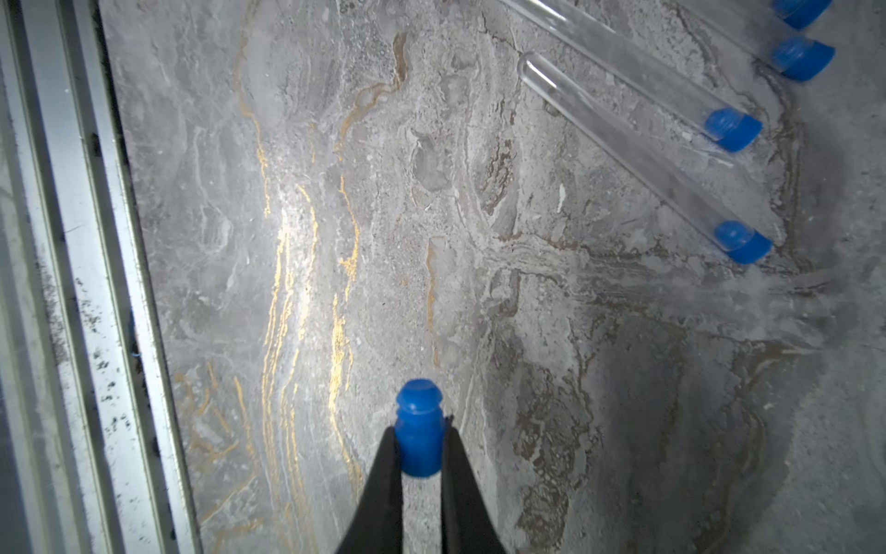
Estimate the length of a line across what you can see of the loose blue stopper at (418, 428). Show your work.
True size: about 1.4 cm
Edge pixels: (394, 428), (445, 428)
Apparent size = 445 - 394 = 51 px
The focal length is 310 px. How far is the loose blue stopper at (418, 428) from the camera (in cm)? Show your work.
Distance from the camera = focal length * true size / apparent size = 310 * 1.4 / 51 = 8.5 cm
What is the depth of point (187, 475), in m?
0.174
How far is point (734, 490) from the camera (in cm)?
17.5
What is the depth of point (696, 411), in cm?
17.5
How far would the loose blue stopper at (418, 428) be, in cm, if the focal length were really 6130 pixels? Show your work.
Distance from the camera = focal length * true size / apparent size = 6130 * 1.4 / 51 = 168.3 cm
